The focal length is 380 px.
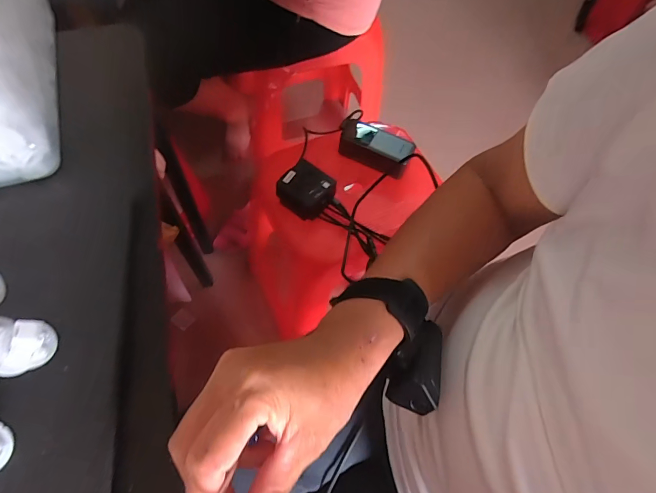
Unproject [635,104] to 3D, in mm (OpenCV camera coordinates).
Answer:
(160, -74, 215)

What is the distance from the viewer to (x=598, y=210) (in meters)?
0.237

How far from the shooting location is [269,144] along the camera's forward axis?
3.762 feet

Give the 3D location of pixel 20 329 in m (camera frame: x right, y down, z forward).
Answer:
(-0.205, 0.055, 0.242)

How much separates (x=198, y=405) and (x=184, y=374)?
900 millimetres

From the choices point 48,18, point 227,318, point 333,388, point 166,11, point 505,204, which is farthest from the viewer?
point 227,318

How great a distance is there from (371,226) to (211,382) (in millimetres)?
497

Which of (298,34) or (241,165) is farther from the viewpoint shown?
(241,165)

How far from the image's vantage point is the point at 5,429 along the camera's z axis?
0.746ft

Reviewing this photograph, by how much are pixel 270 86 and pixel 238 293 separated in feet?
2.230

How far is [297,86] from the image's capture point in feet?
4.259

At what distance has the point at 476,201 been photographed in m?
0.330

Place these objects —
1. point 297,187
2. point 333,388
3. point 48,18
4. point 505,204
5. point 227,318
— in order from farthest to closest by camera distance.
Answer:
point 227,318 > point 297,187 > point 48,18 > point 505,204 > point 333,388

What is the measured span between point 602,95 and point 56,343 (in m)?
0.383

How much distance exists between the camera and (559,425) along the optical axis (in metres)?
0.213

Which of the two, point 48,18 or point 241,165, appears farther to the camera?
point 241,165

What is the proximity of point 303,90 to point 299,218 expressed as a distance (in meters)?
0.821

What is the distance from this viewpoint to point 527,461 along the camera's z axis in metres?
0.221

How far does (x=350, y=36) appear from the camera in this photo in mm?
820

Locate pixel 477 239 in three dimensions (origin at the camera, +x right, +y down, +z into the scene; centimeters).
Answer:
(12.6, -0.6, 33.5)

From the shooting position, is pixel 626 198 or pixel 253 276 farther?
pixel 253 276

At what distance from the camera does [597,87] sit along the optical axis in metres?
0.243

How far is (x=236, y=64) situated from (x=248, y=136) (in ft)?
0.880
